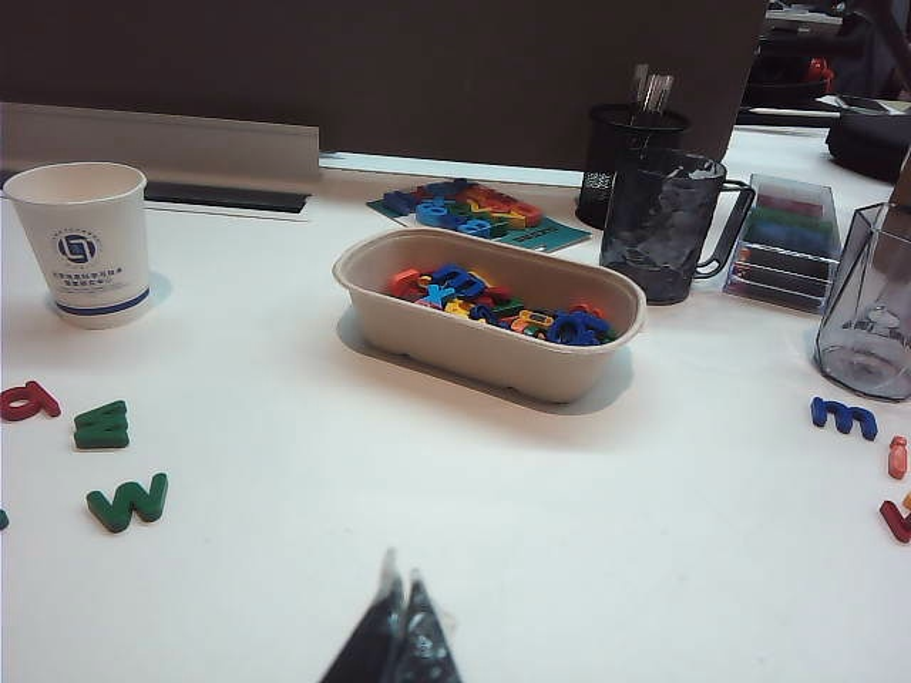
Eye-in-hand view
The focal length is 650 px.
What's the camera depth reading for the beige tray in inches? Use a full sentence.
The distance from the camera to the beige tray comes out to 13.7 inches.
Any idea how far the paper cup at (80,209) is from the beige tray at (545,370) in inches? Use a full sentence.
The segment joining the paper cup at (80,209) and the beige tray at (545,370) has a length of 10.6 inches.
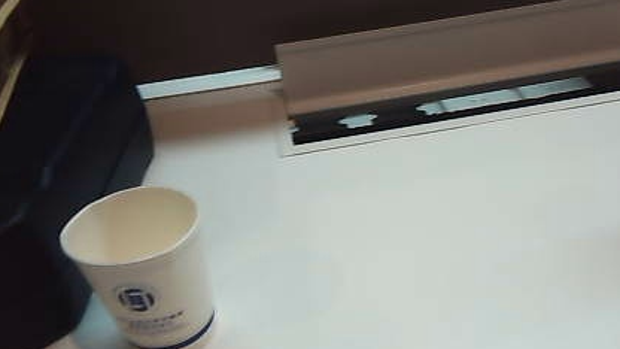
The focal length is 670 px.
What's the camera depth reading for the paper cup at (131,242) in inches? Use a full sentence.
The distance from the camera to the paper cup at (131,242) comes out to 15.7 inches.
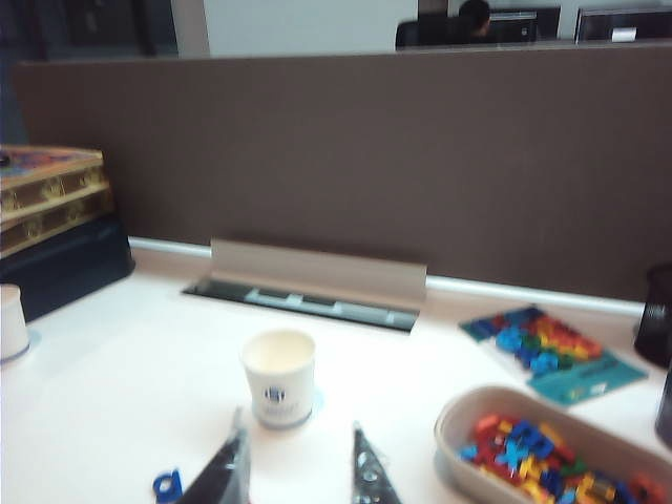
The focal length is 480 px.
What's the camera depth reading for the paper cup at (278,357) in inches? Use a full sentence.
The distance from the camera to the paper cup at (278,357) comes out to 19.1 inches.
